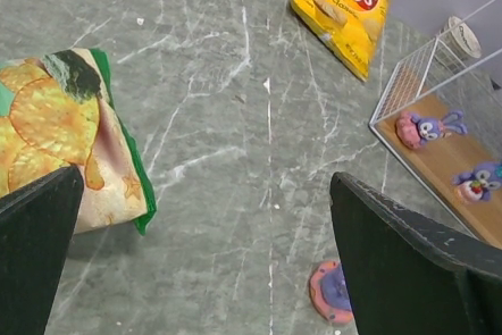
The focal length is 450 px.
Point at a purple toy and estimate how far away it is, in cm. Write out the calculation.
Location: (488, 176)
Endpoints: (484, 162), (497, 187)
Apparent size = sqrt((497 - 484)^2 + (187 - 162)^2) = 28 px
True size: about 3.3 cm
Distance from the camera = focal length * true size / apparent size = 450 * 3.3 / 28 = 53.0 cm
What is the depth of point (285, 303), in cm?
44.1
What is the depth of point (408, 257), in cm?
8.6
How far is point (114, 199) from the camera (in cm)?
31.4
